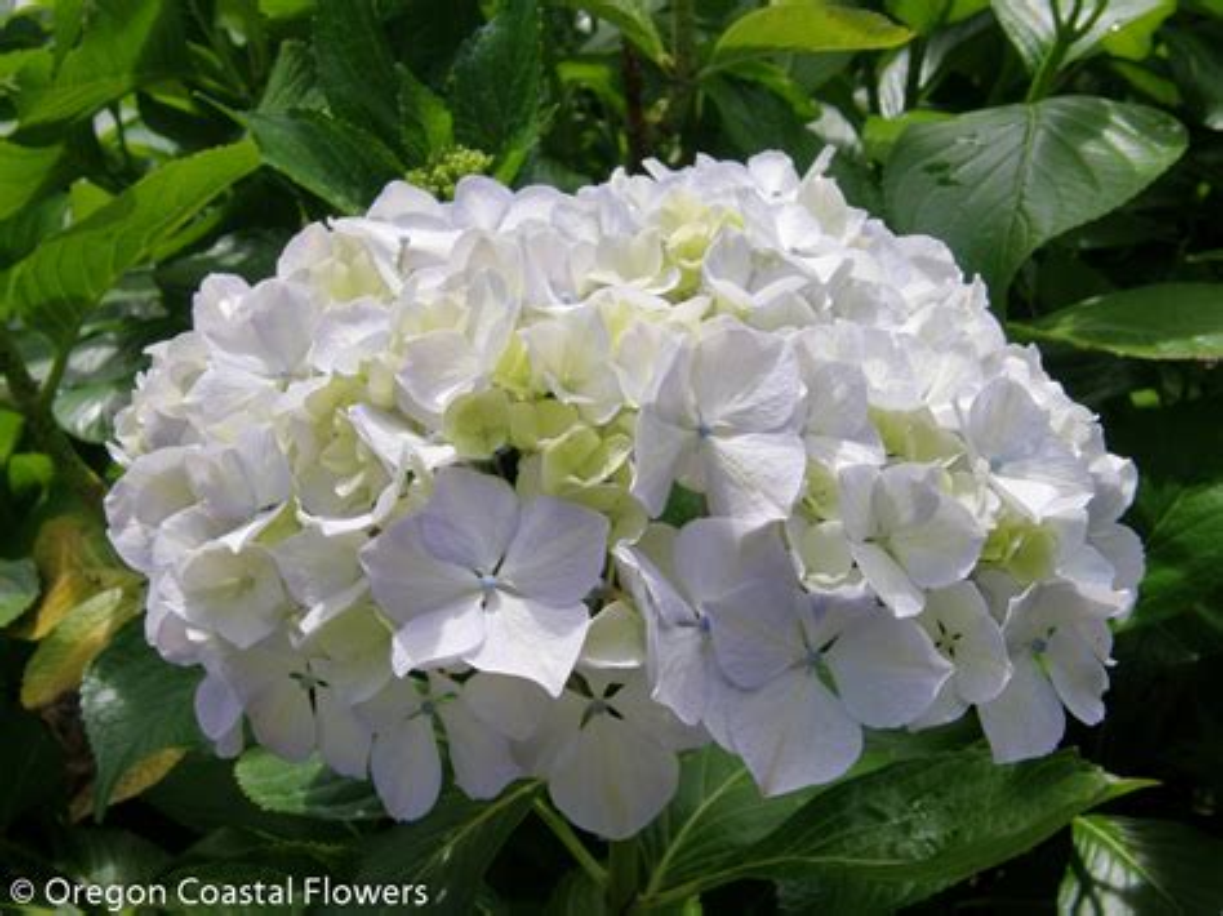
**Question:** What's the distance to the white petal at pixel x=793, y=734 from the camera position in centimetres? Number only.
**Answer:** 47.9

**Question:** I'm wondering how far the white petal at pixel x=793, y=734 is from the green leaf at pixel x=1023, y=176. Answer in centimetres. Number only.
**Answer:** 23.5

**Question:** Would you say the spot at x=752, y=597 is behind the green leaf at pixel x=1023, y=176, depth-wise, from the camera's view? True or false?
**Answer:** False.

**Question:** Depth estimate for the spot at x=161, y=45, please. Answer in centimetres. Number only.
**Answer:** 72.1

